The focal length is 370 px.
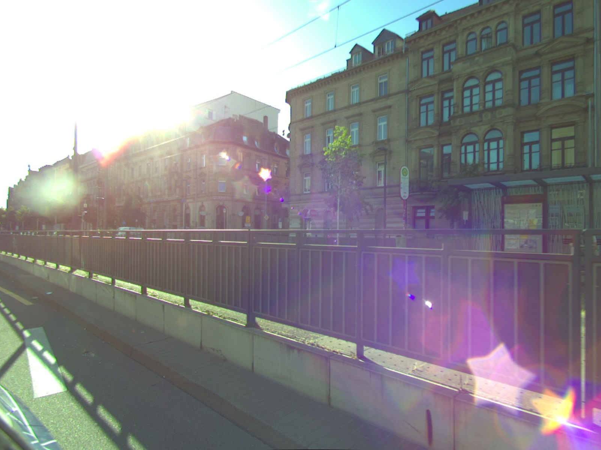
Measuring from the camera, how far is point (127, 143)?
232 ft

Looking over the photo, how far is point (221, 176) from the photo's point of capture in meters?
50.1

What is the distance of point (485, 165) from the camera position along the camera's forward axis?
2456 cm

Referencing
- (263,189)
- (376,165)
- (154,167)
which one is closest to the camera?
(376,165)

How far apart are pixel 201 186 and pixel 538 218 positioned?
151ft

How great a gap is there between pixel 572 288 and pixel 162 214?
59.0 metres

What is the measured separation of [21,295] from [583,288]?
1338cm

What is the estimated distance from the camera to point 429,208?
93.2 feet

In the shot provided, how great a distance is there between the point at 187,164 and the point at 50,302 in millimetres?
50342

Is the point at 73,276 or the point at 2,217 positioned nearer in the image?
the point at 73,276

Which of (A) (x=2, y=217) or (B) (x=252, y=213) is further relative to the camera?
(A) (x=2, y=217)

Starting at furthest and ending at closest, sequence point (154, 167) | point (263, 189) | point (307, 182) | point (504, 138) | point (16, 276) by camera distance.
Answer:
point (154, 167) > point (263, 189) > point (307, 182) > point (504, 138) > point (16, 276)

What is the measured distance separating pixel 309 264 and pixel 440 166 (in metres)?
16.8

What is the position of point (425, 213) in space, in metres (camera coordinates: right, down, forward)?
(9.67, -0.90, 28.66)

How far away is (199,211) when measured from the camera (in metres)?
52.2

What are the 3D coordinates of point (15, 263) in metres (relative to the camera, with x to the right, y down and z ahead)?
(-10.04, 1.30, 13.64)

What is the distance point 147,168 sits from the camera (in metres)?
65.4

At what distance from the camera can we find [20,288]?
32.8 feet

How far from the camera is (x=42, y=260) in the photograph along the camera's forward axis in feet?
36.7

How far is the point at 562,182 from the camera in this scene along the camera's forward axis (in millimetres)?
11435

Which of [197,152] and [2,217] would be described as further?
[2,217]

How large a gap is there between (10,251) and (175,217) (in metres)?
42.9

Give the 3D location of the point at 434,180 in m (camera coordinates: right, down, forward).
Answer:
(10.02, -3.27, 27.57)
